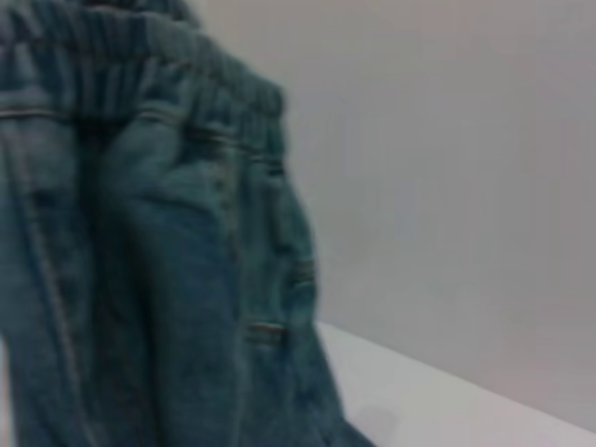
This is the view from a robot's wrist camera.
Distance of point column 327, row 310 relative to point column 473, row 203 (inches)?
about 6.9 inches
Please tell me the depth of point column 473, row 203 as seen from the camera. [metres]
about 0.391 metres
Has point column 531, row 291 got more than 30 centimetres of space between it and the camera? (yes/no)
yes
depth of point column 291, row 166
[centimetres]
about 49.7 centimetres
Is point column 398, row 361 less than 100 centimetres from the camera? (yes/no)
yes
